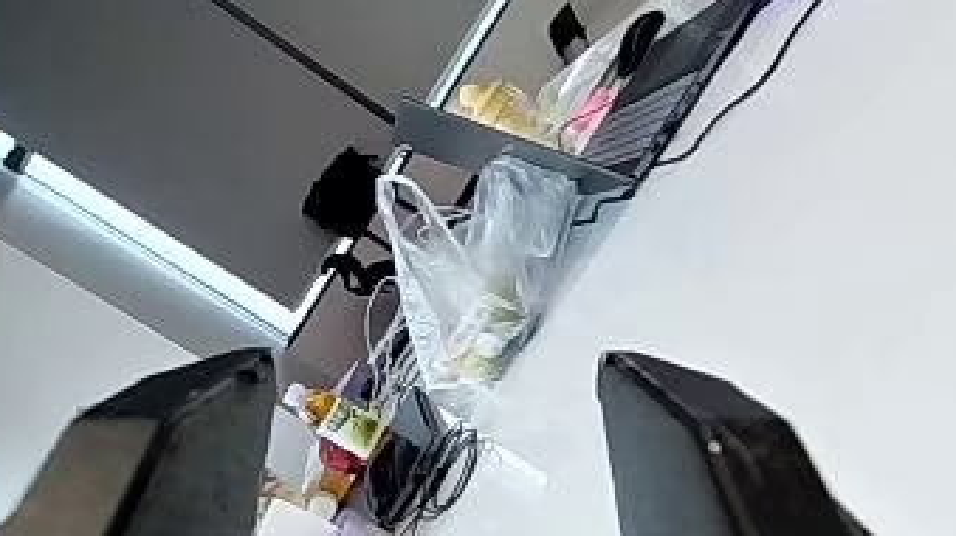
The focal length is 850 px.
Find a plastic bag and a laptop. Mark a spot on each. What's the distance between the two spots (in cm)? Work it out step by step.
Plastic bag: at (478, 275), depth ≈ 83.8 cm
Laptop: at (697, 52), depth ≈ 86.7 cm
Offset across the image ≈ 32.0 cm
Depth offset = 86.7 − 83.8 = 2.9 cm
Distance = √(offset across the image² + depth offset²) = √(32.0² + 2.9²) = 32.1 cm
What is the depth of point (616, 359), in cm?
9.8
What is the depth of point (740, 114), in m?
0.68
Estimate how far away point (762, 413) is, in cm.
7.5
